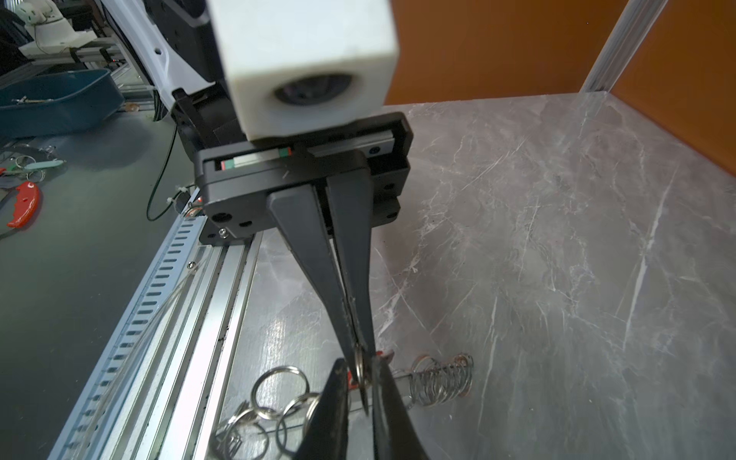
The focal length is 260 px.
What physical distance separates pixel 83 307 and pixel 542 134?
73.0cm

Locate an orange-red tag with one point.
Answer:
[351,382]

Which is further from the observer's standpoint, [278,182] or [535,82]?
[535,82]

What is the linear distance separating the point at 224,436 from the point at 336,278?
8.40 inches

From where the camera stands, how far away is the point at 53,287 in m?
0.316

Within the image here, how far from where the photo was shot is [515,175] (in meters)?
0.413

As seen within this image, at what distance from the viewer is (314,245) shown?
10.6 centimetres

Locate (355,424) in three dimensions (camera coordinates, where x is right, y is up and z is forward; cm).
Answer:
(-0.3, -16.1, 21.9)

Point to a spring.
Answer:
[438,382]

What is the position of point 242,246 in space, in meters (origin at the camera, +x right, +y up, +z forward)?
(-0.157, -0.032, 0.348)

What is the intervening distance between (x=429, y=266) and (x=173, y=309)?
0.983 ft

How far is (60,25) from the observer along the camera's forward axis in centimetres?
82.8

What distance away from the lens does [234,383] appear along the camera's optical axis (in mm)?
244

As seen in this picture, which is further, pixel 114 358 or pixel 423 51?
pixel 423 51

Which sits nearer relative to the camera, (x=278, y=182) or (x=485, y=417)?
(x=278, y=182)

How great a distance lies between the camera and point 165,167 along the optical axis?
0.459 m

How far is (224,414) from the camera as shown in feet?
0.750

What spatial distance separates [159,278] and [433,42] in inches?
24.59

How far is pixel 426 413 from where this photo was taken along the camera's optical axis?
222 millimetres
